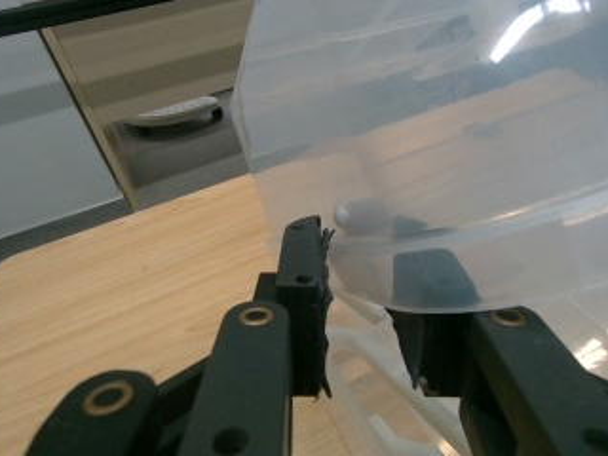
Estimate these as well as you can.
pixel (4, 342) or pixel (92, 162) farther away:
Pixel (92, 162)
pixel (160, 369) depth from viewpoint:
0.30 m
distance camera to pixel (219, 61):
1.32 m
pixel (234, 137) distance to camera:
1.77 m
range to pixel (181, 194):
1.51 m
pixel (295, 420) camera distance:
0.26 m
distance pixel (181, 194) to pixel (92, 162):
0.31 m
